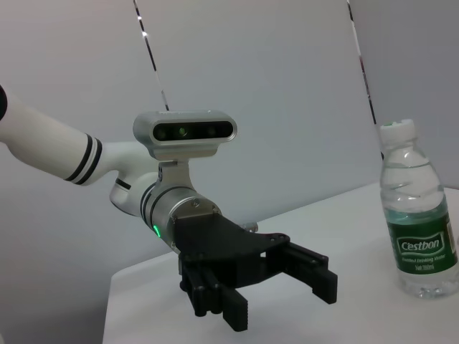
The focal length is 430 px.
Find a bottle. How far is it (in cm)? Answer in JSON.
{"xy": [413, 198], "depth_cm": 42.4}
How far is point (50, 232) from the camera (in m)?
0.805
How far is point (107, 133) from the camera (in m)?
0.797
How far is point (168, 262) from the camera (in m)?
0.791
